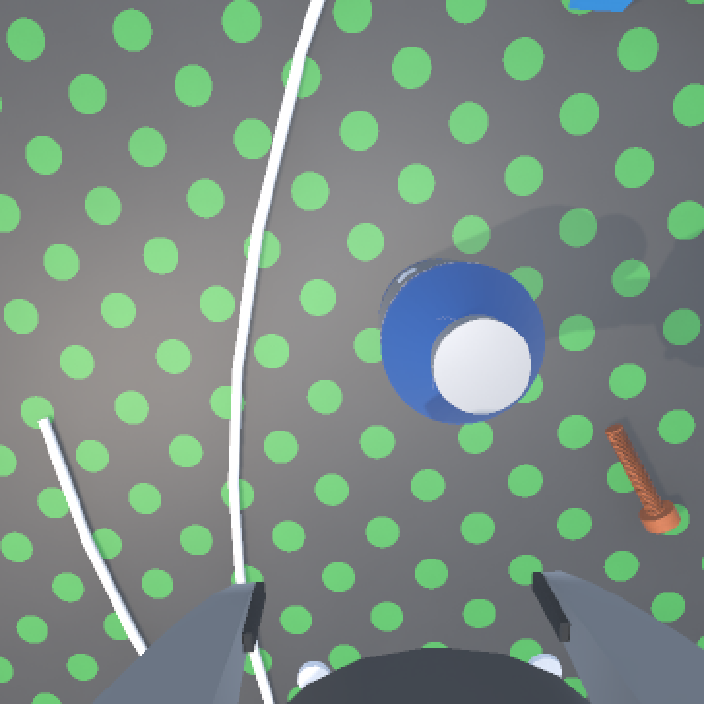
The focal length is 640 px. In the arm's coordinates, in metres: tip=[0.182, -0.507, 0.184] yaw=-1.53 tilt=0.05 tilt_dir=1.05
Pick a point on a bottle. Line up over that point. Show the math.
Bottle: pixel (468, 348)
Where the gripper would land: (385, 399)
Gap right in the picture ≈ 0.024 m
Gap up in the picture ≈ 0.051 m
Picture right, in the arm's axes = (cos(yaw), sin(yaw)) = (cos(-1.53), sin(-1.53)) = (0.041, -0.999)
Picture up, in the arm's axes = (-sin(yaw), cos(yaw)) = (0.999, 0.041)
Move = gap right × picture right + gap up × picture up = 0.024 × (0.041, -0.999) + 0.051 × (0.999, 0.041) = (0.052, -0.022) m
Target = tip + move = (0.182, -0.507) + (0.052, -0.022) = (0.234, -0.529) m
Length of the move = √(0.052² + (-0.022)²) = 0.056 m
Lined up already (within 0.02 m)? 0.056 ≥ 0.02, so no
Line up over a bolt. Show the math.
Bolt: pixel (654, 507)
Where the gripper would land: (385, 399)
Gap right in the picture ≈ 0.144 m
Gap up in the picture ≈ -0.061 m
Picture right, in the arm's axes = (cos(yaw), sin(yaw)) = (cos(-1.53), sin(-1.53)) = (0.041, -0.999)
Picture up, in the arm's axes = (-sin(yaw), cos(yaw)) = (0.999, 0.041)
Move = gap right × picture right + gap up × picture up = 0.144 × (0.041, -0.999) + (-0.061) × (0.999, 0.041) = (-0.055, -0.146) m
Target = tip + move = (0.182, -0.507) + (-0.055, -0.146) = (0.127, -0.653) m
Length of the move = √((-0.055)² + (-0.146)²) = 0.156 m
Lined up already (within 0.02 m)? 0.156 ≥ 0.02, so no
